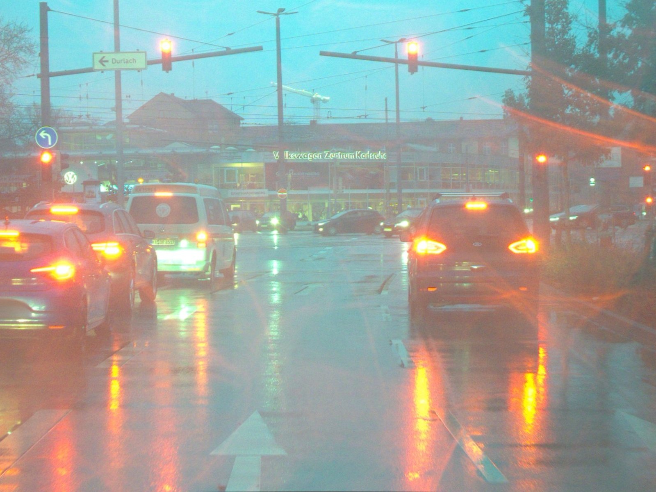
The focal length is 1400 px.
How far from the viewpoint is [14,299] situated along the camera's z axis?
14.2 metres

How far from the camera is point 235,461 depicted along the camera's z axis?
9.00 metres

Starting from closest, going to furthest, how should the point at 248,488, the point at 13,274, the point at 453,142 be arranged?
the point at 248,488
the point at 13,274
the point at 453,142

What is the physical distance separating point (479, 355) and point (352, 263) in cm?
216

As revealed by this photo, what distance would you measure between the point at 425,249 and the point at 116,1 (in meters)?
21.6

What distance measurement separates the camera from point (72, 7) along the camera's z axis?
126 ft

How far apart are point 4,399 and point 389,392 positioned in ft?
21.4

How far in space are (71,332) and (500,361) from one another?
7137 millimetres

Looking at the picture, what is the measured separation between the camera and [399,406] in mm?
19296

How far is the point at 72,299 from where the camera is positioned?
14300mm

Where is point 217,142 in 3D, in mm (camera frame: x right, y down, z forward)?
(-3092, -2875, 39354)

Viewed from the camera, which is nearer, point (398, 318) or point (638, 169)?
point (638, 169)

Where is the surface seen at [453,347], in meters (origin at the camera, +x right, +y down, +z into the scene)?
(1.74, 1.39, 19.45)

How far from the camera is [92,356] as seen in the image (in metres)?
14.4

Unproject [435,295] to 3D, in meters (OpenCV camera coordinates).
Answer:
(1.48, 0.68, 19.45)

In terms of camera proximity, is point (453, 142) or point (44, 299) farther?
point (453, 142)

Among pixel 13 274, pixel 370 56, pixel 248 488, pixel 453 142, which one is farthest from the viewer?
pixel 370 56

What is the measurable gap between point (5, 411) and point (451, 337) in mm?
7242

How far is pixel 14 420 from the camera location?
559 inches

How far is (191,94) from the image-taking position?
39.2 m

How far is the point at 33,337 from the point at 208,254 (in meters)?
14.4

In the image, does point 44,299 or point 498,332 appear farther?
point 498,332

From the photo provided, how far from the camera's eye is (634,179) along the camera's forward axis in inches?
580
